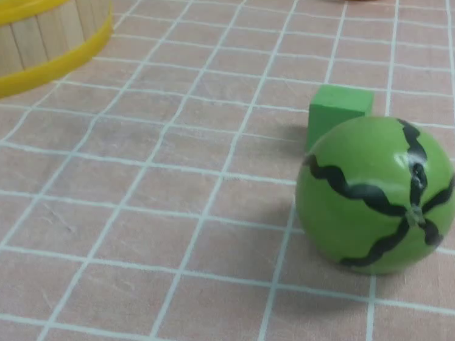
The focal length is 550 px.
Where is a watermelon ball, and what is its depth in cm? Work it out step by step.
Pixel: (376, 181)
Edges: (304, 160), (449, 228)
Size in pixels = √((449 − 304)² + (228 − 160)²) = 160 px
True size ≈ 7.5 cm
Distance from the camera = focal length × true size / size in pixels = 550 × 7.5 / 160 = 25.8 cm
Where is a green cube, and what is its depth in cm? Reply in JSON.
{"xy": [340, 104], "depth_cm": 33.9}
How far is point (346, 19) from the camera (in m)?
0.53
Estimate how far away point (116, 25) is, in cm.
51.1
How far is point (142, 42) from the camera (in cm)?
48.7
